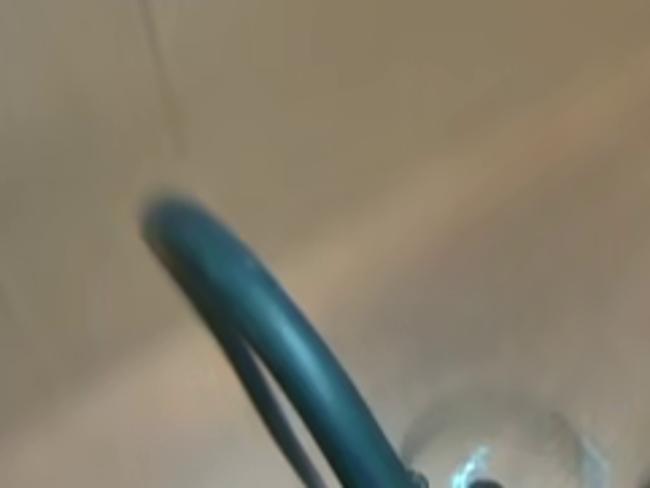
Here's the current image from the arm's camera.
The picture puts the spot at pixel column 511, row 141 at a depth of 845 mm.
Between the spot at pixel column 459, row 155 and the spot at pixel column 146, row 416, the one that lies farther from the camera is the spot at pixel column 459, row 155.
The distance separating the spot at pixel column 511, row 141 and the spot at pixel column 578, row 427 is roughly 311 mm.
From the look of it, the spot at pixel column 117, row 76 is 558 mm from the camera.
